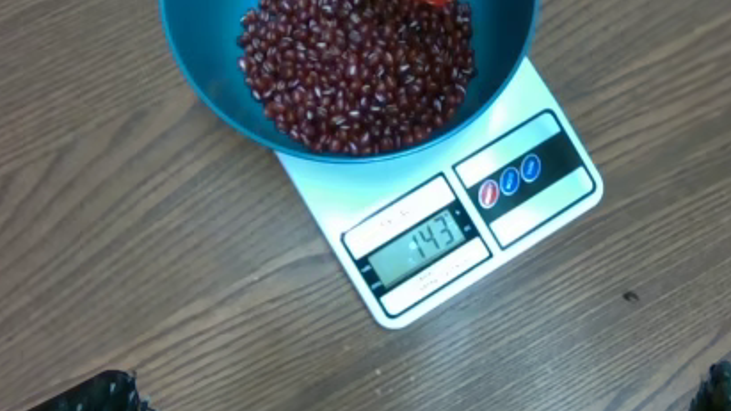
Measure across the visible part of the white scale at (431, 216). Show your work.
Real span: about 15.0 cm
Edge pixels: (333, 246), (561, 111)
Span in pixels = sqrt((561 - 333)^2 + (246 - 111)^2) = 265 px
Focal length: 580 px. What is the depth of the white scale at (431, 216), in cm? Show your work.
Depth = focal length * real span / span in pixels = 580 * 15.0 / 265 = 32.8 cm
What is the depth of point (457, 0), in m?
0.316
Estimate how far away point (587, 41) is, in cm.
36.5
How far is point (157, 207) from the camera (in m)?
0.334
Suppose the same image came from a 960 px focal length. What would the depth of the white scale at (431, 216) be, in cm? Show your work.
Depth = focal length * real span / span in pixels = 960 * 15.0 / 265 = 54.3 cm
